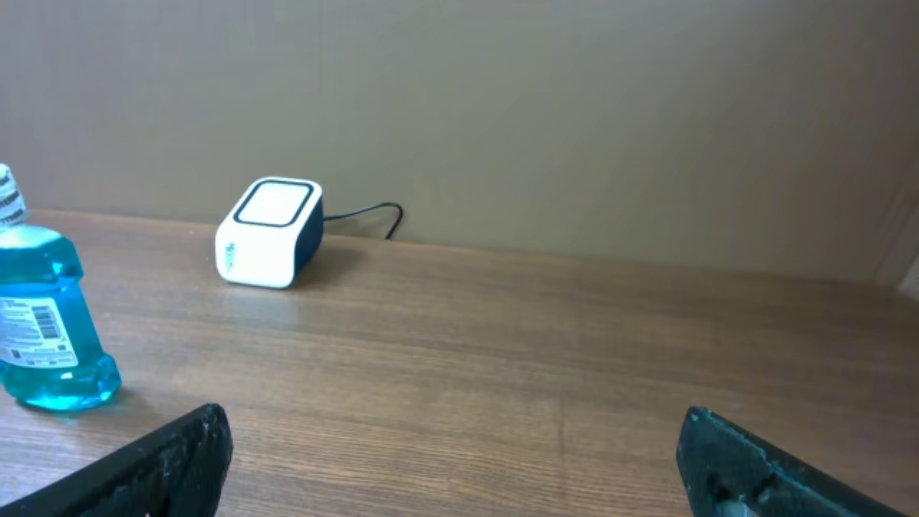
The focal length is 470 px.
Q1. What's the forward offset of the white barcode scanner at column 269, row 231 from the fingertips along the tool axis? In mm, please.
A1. 387mm

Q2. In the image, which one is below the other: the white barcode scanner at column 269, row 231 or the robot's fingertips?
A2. the robot's fingertips

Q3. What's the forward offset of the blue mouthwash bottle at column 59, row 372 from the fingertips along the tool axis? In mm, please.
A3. 184mm

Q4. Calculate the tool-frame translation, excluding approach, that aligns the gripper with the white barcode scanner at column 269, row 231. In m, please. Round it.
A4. left 0.20m, down 0.11m

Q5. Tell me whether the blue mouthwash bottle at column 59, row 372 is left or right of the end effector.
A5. left

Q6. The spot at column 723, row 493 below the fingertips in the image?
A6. yes

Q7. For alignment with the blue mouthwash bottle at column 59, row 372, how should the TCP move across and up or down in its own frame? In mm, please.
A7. left 276mm, down 135mm

